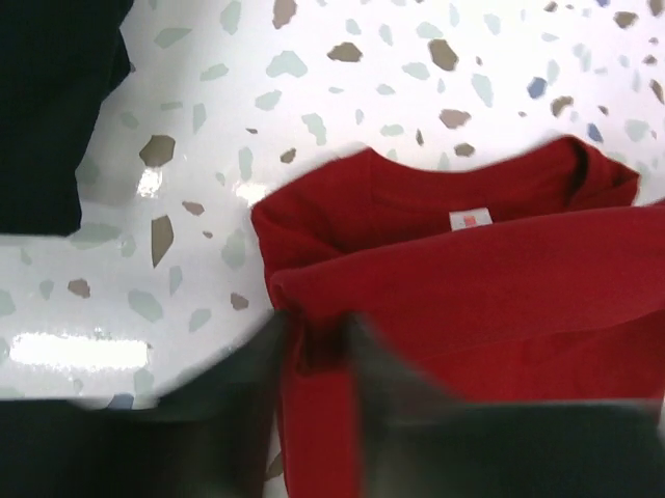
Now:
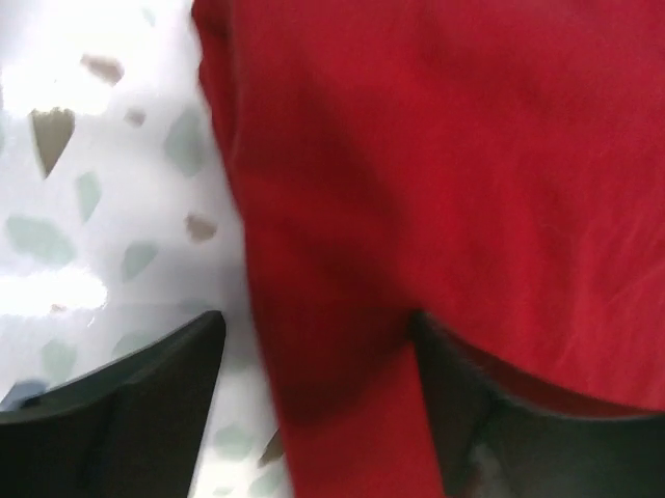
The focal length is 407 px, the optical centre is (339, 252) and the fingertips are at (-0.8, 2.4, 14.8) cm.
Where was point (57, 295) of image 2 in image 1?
[149, 338]
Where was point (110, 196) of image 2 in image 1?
[187, 281]
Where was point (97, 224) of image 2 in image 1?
[177, 297]
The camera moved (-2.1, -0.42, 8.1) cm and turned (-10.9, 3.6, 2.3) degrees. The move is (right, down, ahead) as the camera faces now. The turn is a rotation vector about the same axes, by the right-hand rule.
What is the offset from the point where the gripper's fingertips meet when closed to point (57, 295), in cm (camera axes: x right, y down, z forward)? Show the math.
Same point in image 1: (149, 338)
Lens distortion: small
Corrected for the turn = (149, 338) rotated by (10.9, -3.6, -2.3) degrees = (124, 269)
Parallax in x = 124 - 57 = 67 px
Pixels from centre = 124 - 339 = -215 px
Depth = (focal length * move right - pixels from centre * move ahead) / parallax = (407 * (-2.1) - (-215) * 8.1) / 67 = (-854.7 - (-1741.5)) / 67 = 886.8 / 67 = 13.2 cm
Right of the camera ~ -9.3 cm
Down from the camera ~ 1.4 cm
Offset = (right, down, depth) - fingertips = (-9.3, 1.4, 13.2) - (-0.8, 2.4, 14.8) = (-8.5, -1.0, -1.6) cm
Between the fingers? no
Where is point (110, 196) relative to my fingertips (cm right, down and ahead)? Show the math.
Same point in image 1: (187, 281)
Lens distortion: small
Corrected for the turn = (187, 281) rotated by (10.9, -3.6, -2.3) degrees = (156, 210)
Parallax in x = 156 - 110 = 46 px
Pixels from centre = 156 - 339 = -183 px
Depth = (focal length * move right - pixels from centre * move ahead) / parallax = (407 * (-2.1) - (-183) * 8.1) / 46 = (-854.7 - (-1482.3)) / 46 = 627.6 / 46 = 13.6 cm
Right of the camera = (x - centre x) * depth / focal length = (110 - 339) * 13.6 / 407 = -7.7 cm
Down from the camera = (y - centre y) * depth / focal length = (196 - 252) * 13.6 / 407 = -1.9 cm
Offset = (right, down, depth) - fingertips = (-7.7, -1.9, 13.6) - (-0.8, 2.4, 14.8) = (-6.9, -4.3, -1.2) cm
Between the fingers? no
